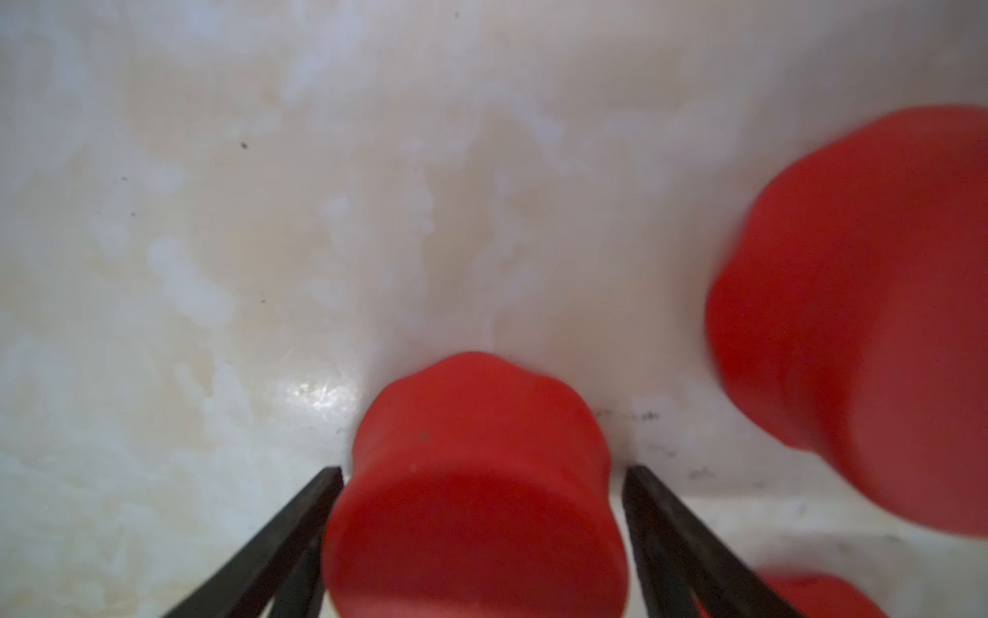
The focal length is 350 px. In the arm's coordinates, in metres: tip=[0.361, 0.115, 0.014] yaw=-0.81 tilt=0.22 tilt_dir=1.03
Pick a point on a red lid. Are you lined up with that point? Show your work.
Red lid: at (470, 524)
Spot straight below the gripper: (484, 493)
Gap right in the image ≈ -0.002 m
Gap up in the image ≈ 0.018 m (as if seen from straight overhead; perspective puts the point's pixel below the landing spot)
Image right, in the arm's axes = (cos(yaw), sin(yaw)) = (cos(-0.81), sin(-0.81)) = (0.689, -0.724)
Image up, in the arm's axes = (-sin(yaw), cos(yaw)) = (0.724, 0.689)
Move = gap right × image right + gap up × image up = -0.002 × (0.689, -0.724) + 0.018 × (0.724, 0.689) = (0.012, 0.014) m
Target = tip + move = (0.361, 0.115) + (0.012, 0.014) = (0.373, 0.129) m
Length of the move = √(0.012² + 0.014²) = 0.018 m
Lined up (within 0.02 m)? 0.018 < 0.02, so yes
